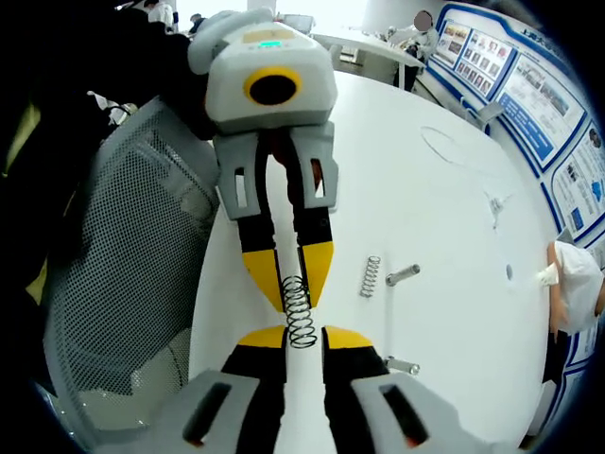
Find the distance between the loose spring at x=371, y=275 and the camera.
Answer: 23.7 centimeters.
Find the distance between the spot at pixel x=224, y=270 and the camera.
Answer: 22.1 centimeters.
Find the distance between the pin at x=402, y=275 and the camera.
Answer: 20.3 centimeters.
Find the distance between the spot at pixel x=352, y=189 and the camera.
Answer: 29.2 centimeters.
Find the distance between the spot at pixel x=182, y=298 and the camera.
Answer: 21.6 centimeters.
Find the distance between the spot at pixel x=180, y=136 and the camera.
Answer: 19.2 centimeters.
